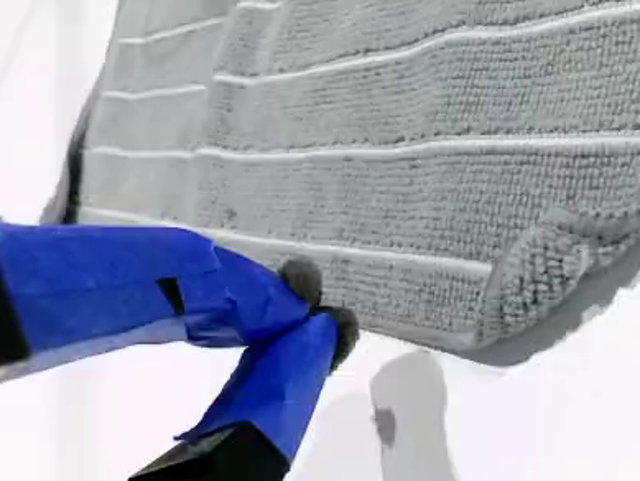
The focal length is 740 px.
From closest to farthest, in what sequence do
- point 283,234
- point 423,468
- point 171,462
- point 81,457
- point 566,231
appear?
point 171,462, point 566,231, point 423,468, point 283,234, point 81,457

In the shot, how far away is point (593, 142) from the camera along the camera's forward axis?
0.125 m

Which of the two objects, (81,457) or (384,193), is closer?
(384,193)

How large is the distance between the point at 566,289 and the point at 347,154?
0.254 ft

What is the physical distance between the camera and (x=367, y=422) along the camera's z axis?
0.155m

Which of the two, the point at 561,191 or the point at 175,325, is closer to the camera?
the point at 175,325

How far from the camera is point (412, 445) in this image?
0.472ft

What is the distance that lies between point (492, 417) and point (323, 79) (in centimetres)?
10.4

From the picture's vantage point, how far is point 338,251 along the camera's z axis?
17.4cm

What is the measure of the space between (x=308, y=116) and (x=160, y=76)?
0.105 metres

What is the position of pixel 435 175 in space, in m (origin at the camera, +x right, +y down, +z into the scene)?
(0.024, -0.013, 0.152)

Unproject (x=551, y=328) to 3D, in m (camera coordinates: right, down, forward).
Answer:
(0.040, 0.015, 0.126)

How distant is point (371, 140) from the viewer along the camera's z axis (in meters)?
0.176

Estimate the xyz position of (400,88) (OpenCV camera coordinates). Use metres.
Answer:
(0.019, -0.035, 0.171)

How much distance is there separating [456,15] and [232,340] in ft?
0.287

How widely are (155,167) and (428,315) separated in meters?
0.150

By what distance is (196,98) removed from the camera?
0.255 m

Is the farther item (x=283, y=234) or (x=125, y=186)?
(x=125, y=186)

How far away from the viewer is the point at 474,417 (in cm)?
13.4

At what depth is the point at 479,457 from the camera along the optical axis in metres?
0.131

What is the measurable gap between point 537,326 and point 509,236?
1.7 cm

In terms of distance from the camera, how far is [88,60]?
1.195 ft

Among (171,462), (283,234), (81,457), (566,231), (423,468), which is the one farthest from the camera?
(81,457)
